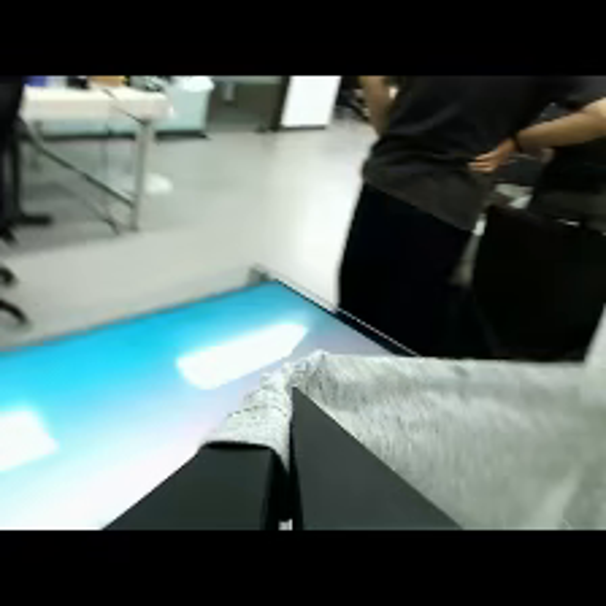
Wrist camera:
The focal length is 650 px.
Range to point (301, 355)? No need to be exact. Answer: about 1.27 m
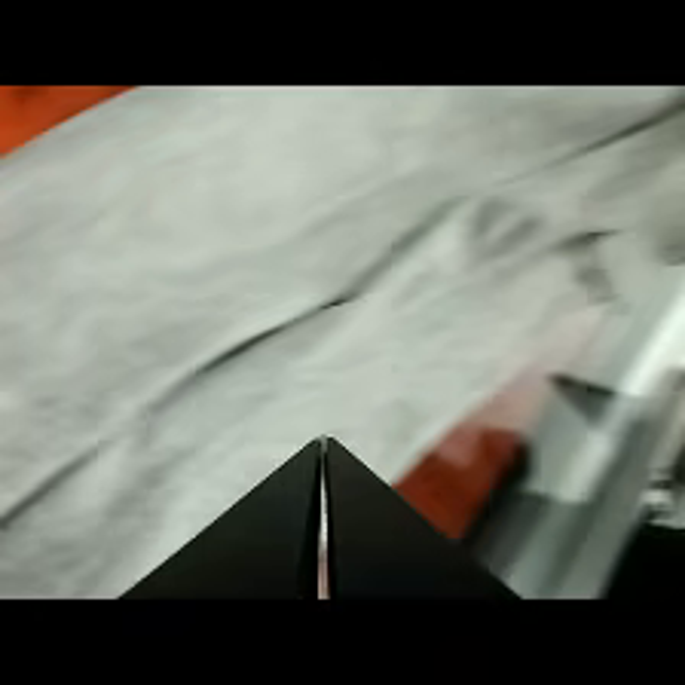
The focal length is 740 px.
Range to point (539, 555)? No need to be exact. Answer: about 0.43 m
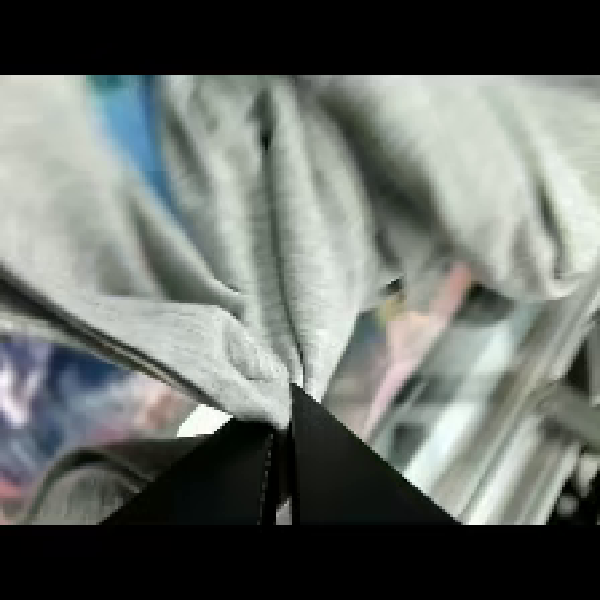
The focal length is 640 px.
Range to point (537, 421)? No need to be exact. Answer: about 0.56 m
